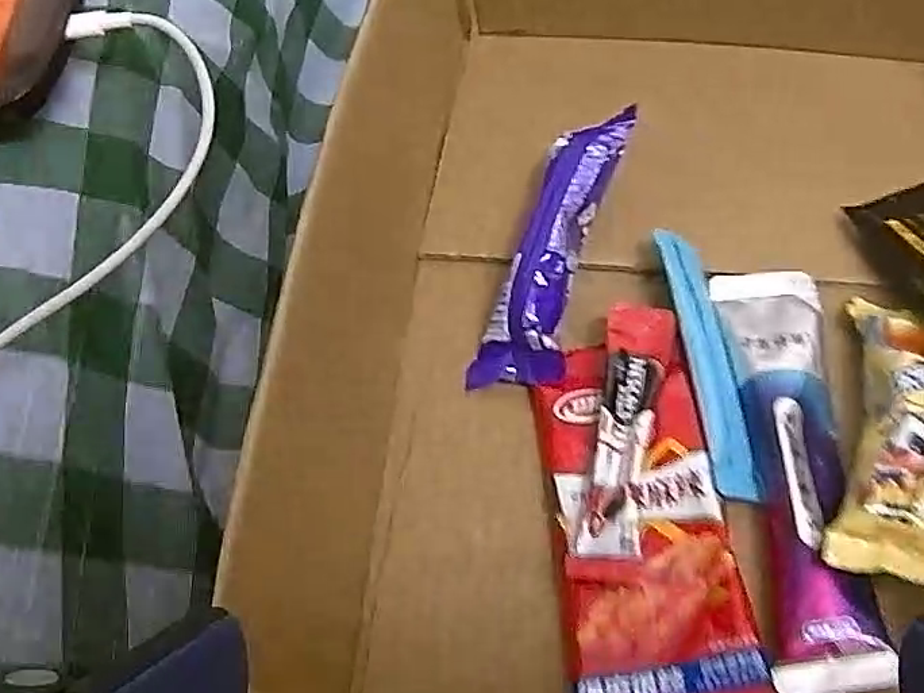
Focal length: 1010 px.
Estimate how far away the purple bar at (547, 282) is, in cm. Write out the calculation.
Real size ≈ 11.0 cm
Edge pixels: (510, 383), (610, 116)
Size in the image = √((610 - 510)² + (383 - 116)²) = 285 px
Depth = focal length · real size / size in the image = 1010 · 11.0 / 285 = 39.0 cm
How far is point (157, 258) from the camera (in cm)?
31.5
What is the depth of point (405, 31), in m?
0.361
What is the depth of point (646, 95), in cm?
43.4
